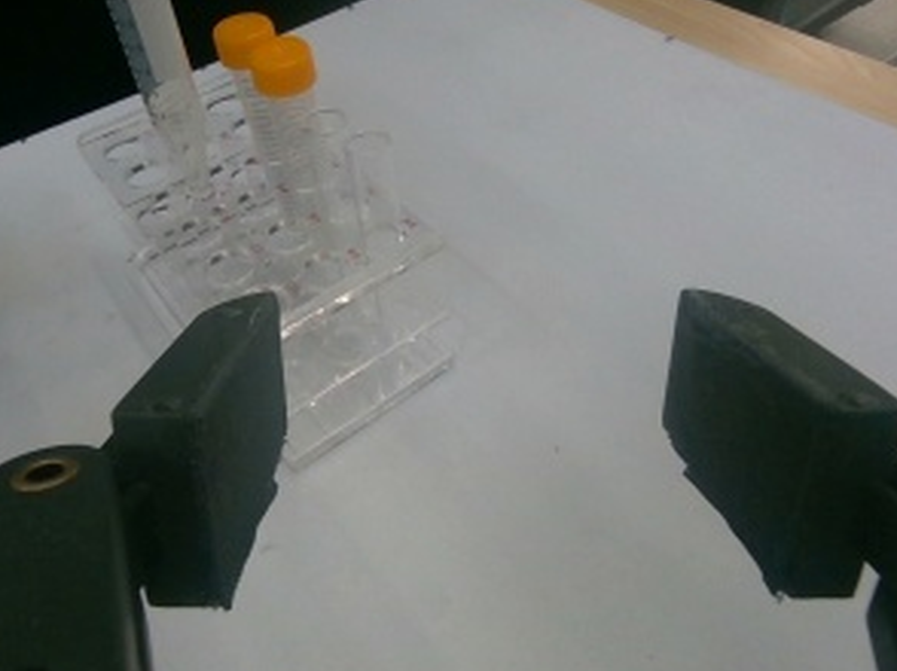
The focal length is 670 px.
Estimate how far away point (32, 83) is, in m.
0.60
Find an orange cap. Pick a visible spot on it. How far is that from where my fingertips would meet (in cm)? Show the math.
Where the fingertips would meet: at (481, 383), depth: about 11.2 cm
Orange cap: at (285, 74), depth: about 21.2 cm
Ahead = object depth - fingertip depth = 21.2 - 11.2 = 10.0 cm
Right of the fingertips: about -5.5 cm
Down from the fingertips: about -9.3 cm
Straight-line distance = sqrt(ahead^2 + right^2 + down^2) = sqrt(10.0^2 + (-5.5)^2 + (-9.3)^2) = 14.7 cm
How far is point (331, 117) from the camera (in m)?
0.22
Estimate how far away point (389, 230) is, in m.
0.23
